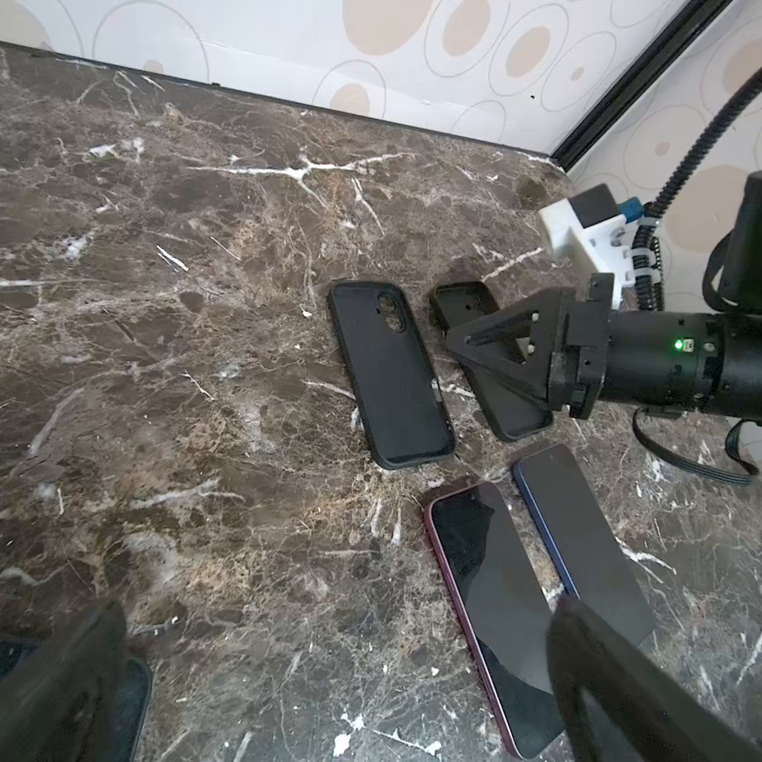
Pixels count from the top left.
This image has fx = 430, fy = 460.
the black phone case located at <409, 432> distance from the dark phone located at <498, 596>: 12 cm
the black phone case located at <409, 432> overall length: 15 cm
